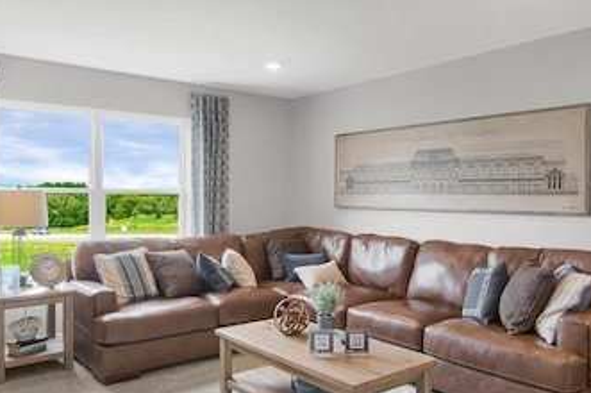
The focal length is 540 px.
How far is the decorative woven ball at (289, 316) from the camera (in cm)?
332.0
